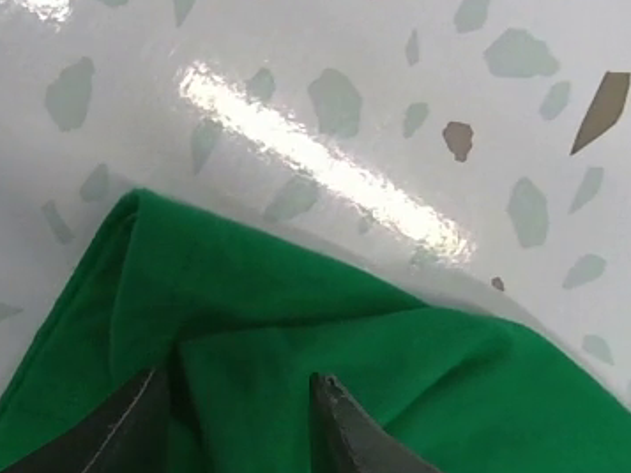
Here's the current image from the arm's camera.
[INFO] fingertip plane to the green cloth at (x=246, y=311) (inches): 1.1
